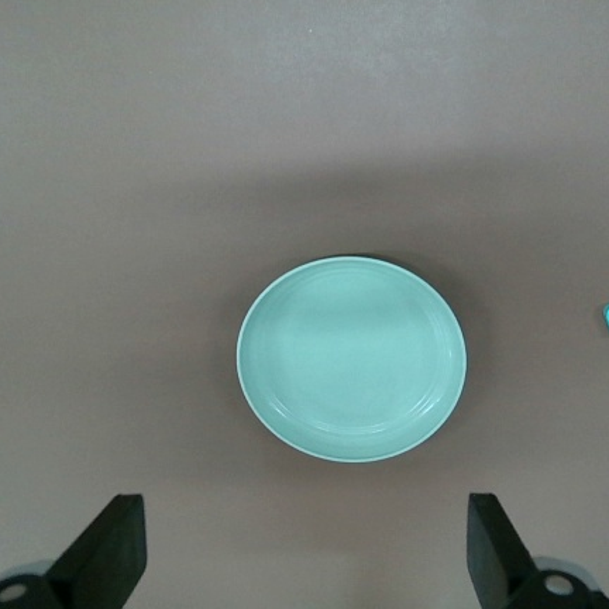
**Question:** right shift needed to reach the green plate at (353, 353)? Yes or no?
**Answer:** yes

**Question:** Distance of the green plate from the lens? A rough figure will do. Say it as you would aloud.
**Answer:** nineteen inches

